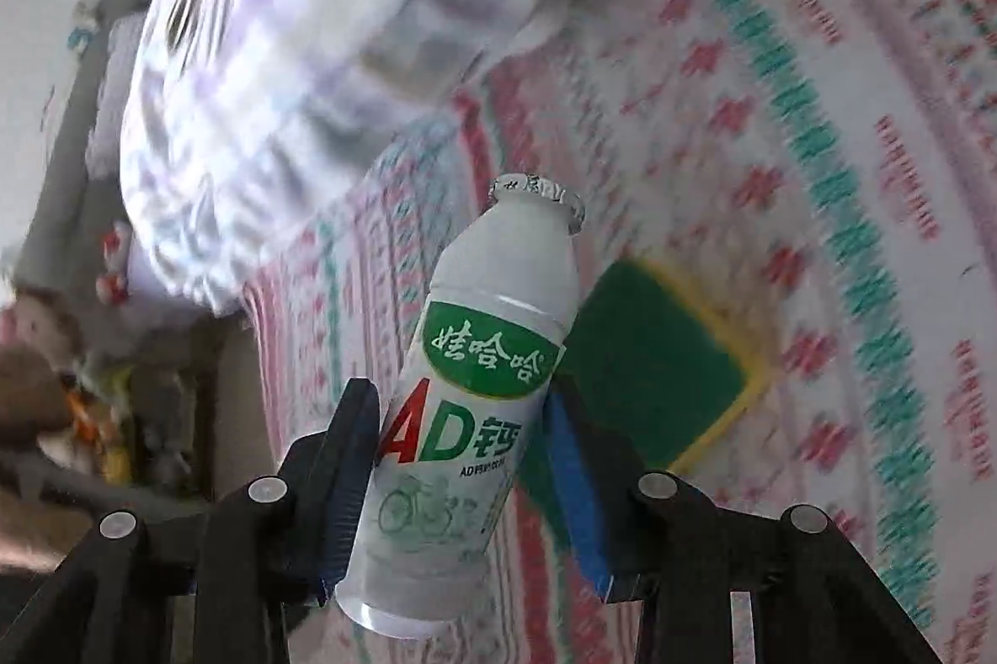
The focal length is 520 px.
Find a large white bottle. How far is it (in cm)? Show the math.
Position in the image: (503, 299)
Endpoints: (397, 383), (530, 429)
Span in pixels = √((530 - 397)² + (429 - 383)²) = 141 px
True span ≈ 3.1 cm
Distance from the camera = focal length × true span / span in pixels = 520 × 3.1 / 141 = 11.4 cm
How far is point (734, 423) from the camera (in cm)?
14.2
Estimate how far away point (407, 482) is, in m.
0.10
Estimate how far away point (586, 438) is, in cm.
9.5
